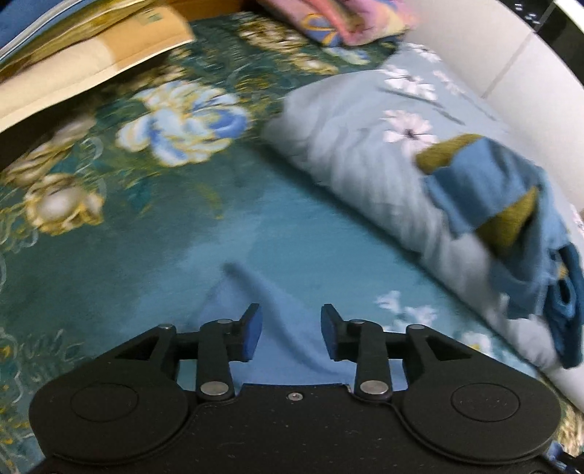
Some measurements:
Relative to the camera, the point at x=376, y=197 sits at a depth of 30.2 centimeters.
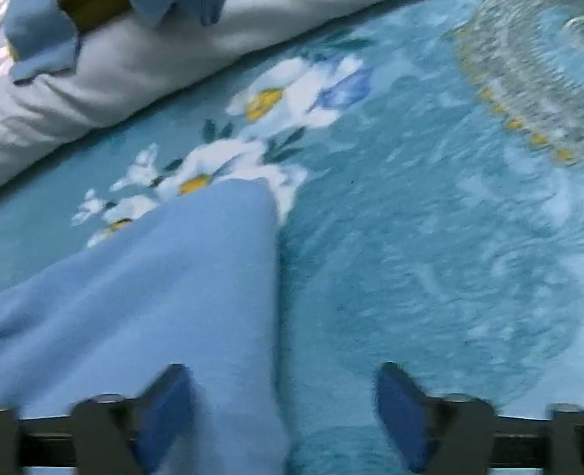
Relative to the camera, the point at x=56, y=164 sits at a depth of 41.8 centimeters.
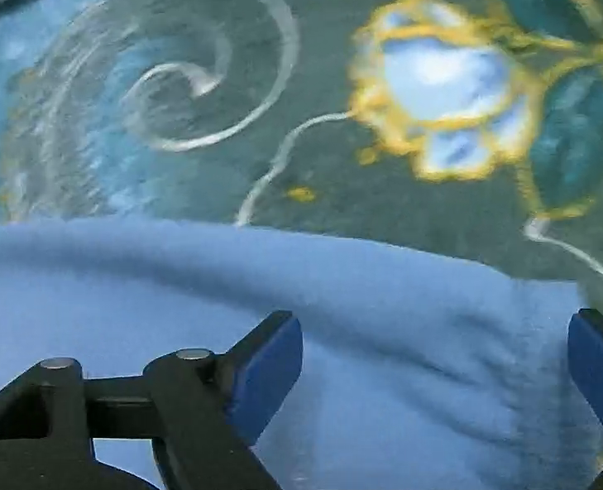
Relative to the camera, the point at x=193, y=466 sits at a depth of 7.2 centimeters.
